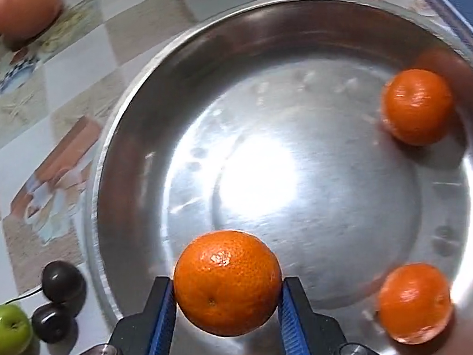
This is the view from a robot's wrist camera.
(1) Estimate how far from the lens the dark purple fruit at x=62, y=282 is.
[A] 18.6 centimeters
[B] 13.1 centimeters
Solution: [A] 18.6 centimeters
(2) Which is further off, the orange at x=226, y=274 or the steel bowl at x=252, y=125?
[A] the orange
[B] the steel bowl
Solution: [B] the steel bowl
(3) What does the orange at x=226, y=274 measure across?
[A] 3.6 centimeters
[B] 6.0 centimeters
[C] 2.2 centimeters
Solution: [A] 3.6 centimeters
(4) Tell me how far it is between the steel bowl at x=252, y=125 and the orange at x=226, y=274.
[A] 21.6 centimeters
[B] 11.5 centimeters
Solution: [B] 11.5 centimeters
